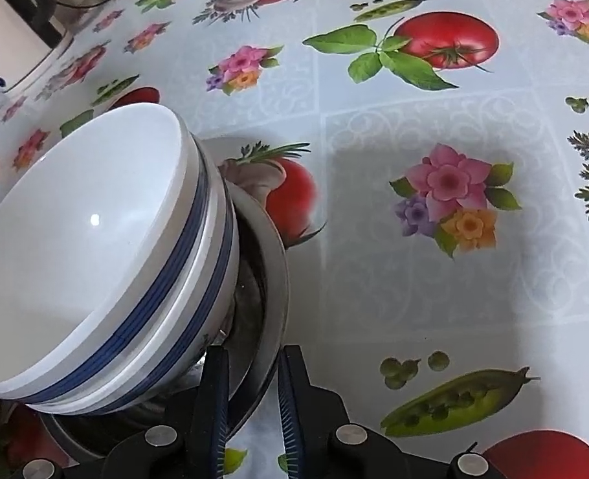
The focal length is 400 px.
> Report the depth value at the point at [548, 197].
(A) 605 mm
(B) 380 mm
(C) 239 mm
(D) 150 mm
(D) 150 mm
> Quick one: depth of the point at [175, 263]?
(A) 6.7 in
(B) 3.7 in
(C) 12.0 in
(B) 3.7 in
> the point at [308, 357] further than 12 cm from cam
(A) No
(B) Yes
(B) Yes
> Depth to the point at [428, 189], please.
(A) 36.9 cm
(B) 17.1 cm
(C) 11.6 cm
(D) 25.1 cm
(B) 17.1 cm
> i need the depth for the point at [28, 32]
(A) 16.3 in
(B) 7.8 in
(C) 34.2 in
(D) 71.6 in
(A) 16.3 in
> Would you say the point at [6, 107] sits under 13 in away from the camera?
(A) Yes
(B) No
(B) No
